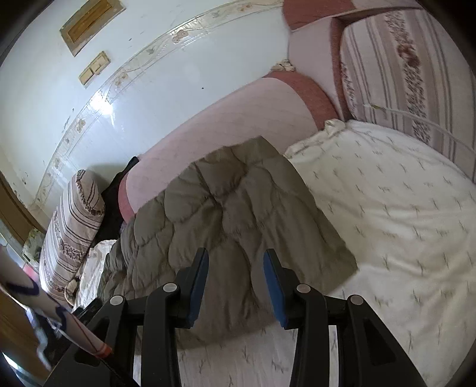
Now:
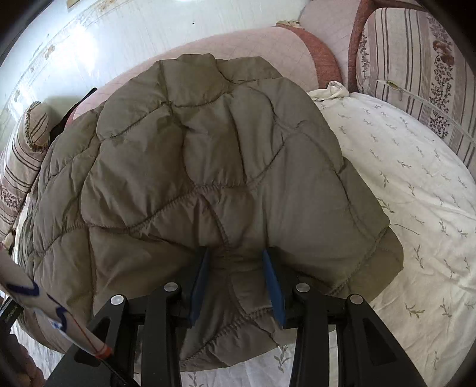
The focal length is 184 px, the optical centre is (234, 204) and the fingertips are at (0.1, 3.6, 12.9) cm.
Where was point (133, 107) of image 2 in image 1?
[190, 202]
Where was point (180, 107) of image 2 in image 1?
[219, 197]
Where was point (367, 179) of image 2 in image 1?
[347, 214]
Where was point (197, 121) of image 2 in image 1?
[229, 202]
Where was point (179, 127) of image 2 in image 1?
[220, 209]
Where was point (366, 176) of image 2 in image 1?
[346, 211]
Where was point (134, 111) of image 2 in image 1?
[192, 204]
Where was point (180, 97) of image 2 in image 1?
[218, 191]
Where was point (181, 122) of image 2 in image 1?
[221, 205]
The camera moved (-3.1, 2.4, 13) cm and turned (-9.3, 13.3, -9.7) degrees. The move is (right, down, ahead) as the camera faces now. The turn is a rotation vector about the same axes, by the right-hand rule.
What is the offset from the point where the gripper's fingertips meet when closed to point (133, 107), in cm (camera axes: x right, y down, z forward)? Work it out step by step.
In image 1: (190, 202)
Lens distortion: too large to triangulate
Estimated depth ≈ 13.6 cm
Right of the camera ≈ -9.6 cm
Down from the camera ≈ -9.2 cm
From the fingertips = (right, down, depth) - fingertips = (-9.6, -9.2, 13.6) - (0.1, 3.6, 12.9) = (-9.7, -12.8, 0.7) cm
Between the fingers? no
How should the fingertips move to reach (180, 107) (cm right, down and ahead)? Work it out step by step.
In image 1: (219, 197)
Lens distortion: too large to triangulate
Estimated depth ≈ 14.5 cm
Right of the camera ≈ -5.0 cm
Down from the camera ≈ -8.8 cm
From the fingertips = (right, down, depth) - fingertips = (-5.0, -8.8, 14.5) - (0.1, 3.6, 12.9) = (-5.1, -12.4, 1.6) cm
Between the fingers? no
